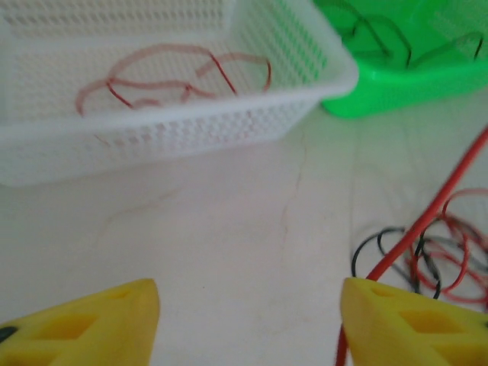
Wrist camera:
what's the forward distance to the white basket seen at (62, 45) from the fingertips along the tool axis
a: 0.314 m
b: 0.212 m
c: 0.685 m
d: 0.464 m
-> a: 0.314 m
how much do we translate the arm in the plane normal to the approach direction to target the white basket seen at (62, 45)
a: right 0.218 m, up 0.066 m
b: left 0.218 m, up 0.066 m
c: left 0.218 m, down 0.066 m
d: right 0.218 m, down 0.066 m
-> b: left 0.218 m, up 0.066 m
